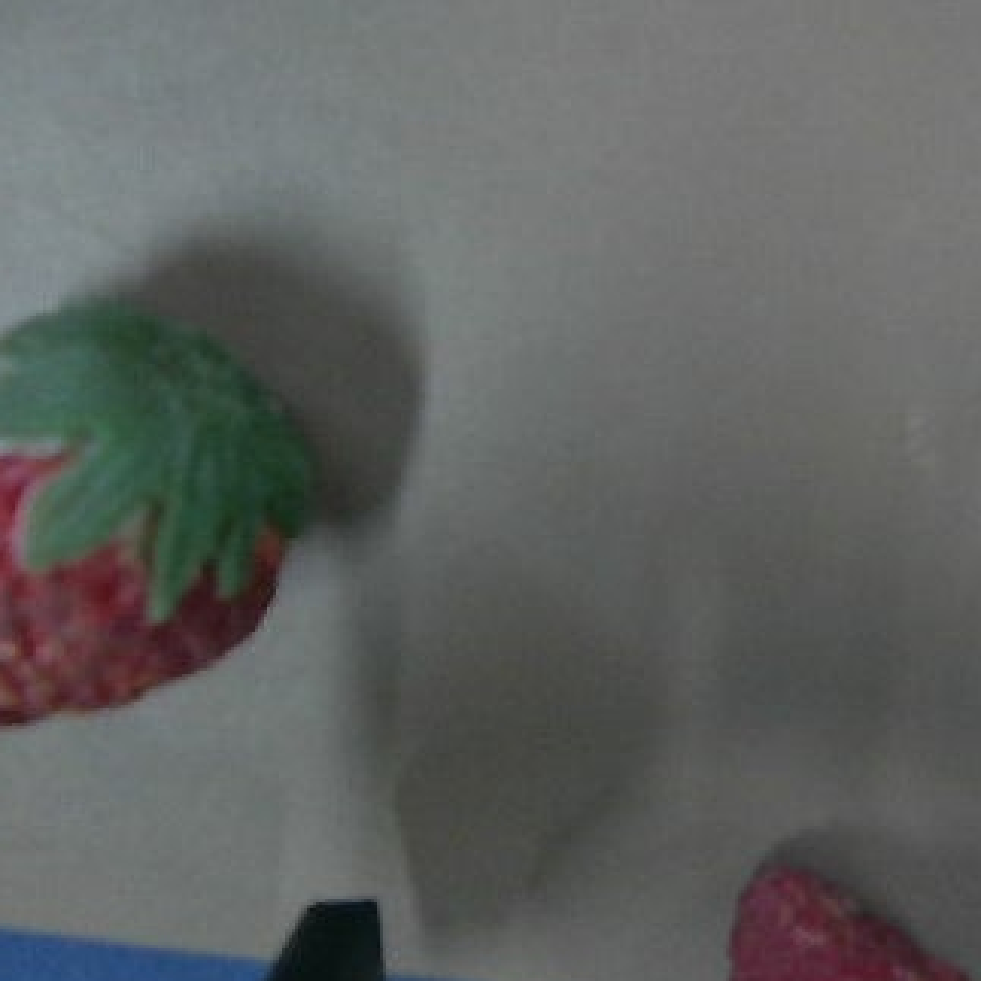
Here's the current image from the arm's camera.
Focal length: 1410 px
Query: Give the vertical distance between the gripper's pointing direction and the red strawberry seen at (95, 496) in the hand-mounted camera view. [centimetres]
Result: Up 5.7 centimetres
Query: Which way is the red strawberry seen at (95, 496) from the fingertips, left or right, and how far? [centimetres]
Result: Left 5.6 centimetres
